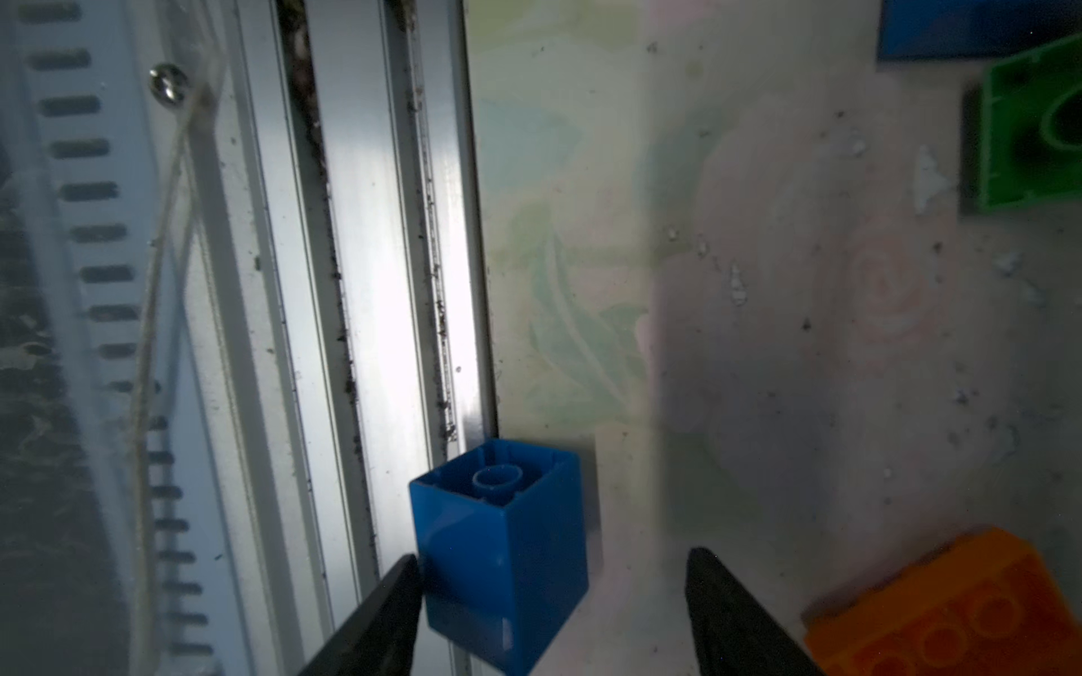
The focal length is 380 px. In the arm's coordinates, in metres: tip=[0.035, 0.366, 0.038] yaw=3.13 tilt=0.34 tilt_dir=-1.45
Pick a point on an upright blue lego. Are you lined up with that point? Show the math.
Upright blue lego: at (503, 550)
Where the gripper would land: (546, 570)
Offset right in the picture ≈ -0.009 m
Offset up in the picture ≈ 0.010 m
Picture right, in the arm's axes = (cos(yaw), sin(yaw)) = (cos(3.13), sin(3.13)) = (-1.000, 0.012)
Picture up, in the arm's axes = (-sin(yaw), cos(yaw)) = (-0.012, -1.000)
Move = offset right · picture right + offset up · picture up = -0.009 · (-1.000, 0.012) + 0.010 · (-0.012, -1.000) = (0.009, -0.010) m
Target = tip + move = (0.035, 0.366) + (0.009, -0.010) = (0.044, 0.356) m
Length of the move = √(0.009² + (-0.010)²) = 0.013 m
Lined up (within 0.02 m)? 0.013 < 0.02, so yes
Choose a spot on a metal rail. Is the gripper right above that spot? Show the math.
Metal rail: at (362, 293)
Where the gripper would land: (546, 570)
Offset right in the picture ≈ -0.057 m
Offset up in the picture ≈ 0.063 m
Picture right, in the arm's axes = (cos(yaw), sin(yaw)) = (cos(3.13), sin(3.13)) = (-1.000, 0.012)
Picture up, in the arm's axes = (-sin(yaw), cos(yaw)) = (-0.012, -1.000)
Move = offset right · picture right + offset up · picture up = -0.057 · (-1.000, 0.012) + 0.063 · (-0.012, -1.000) = (0.056, -0.064) m
Target = tip + move = (0.035, 0.366) + (0.056, -0.064) = (0.091, 0.302) m
Length of the move = √(0.056² + (-0.064)²) = 0.085 m
Lined up (within 0.02 m)? 0.085 ≥ 0.02, so no
